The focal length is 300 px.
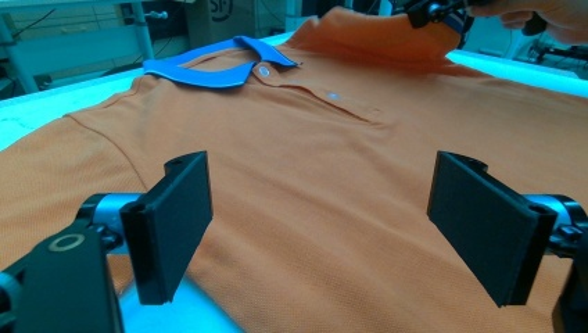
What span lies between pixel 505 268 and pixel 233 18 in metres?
2.705

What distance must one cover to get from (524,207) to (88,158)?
0.824ft

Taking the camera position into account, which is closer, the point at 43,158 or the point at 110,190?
the point at 110,190

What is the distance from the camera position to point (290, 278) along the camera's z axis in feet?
0.478

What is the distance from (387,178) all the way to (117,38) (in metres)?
1.767

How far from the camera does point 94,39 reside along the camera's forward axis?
147.1 centimetres

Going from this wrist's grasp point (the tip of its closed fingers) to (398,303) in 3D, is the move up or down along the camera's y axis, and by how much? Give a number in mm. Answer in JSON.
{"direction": "down", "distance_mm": 55}

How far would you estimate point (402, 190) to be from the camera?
0.202 meters

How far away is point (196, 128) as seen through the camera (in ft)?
0.849

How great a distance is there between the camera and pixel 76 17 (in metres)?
1.547

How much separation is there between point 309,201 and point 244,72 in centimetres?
19.0

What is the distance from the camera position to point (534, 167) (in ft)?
0.763

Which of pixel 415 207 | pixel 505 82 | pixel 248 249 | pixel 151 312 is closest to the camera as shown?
pixel 151 312

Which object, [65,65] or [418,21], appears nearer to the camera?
[418,21]

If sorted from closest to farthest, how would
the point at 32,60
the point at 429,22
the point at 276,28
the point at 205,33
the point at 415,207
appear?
the point at 415,207
the point at 429,22
the point at 32,60
the point at 205,33
the point at 276,28

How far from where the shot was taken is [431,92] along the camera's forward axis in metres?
0.342

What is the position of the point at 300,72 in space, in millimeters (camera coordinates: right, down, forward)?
(7, -116, 371)

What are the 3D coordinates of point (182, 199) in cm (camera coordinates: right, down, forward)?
(-3.1, 0.9, 8.2)

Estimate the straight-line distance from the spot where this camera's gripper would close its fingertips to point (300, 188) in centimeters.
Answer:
8.6

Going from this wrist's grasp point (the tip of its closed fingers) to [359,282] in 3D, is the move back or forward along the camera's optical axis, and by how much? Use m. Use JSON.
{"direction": "forward", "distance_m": 0.032}

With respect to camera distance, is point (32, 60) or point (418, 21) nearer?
point (418, 21)

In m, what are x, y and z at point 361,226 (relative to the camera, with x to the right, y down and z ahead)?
(0.039, 0.035, 0.174)

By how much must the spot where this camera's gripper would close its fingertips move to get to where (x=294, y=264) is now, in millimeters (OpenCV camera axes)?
(-9, 42, 38)

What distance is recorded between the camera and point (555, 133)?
27.9 centimetres

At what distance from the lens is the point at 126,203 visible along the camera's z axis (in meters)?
0.075

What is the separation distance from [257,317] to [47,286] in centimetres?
9.3

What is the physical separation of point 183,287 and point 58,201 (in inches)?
4.15
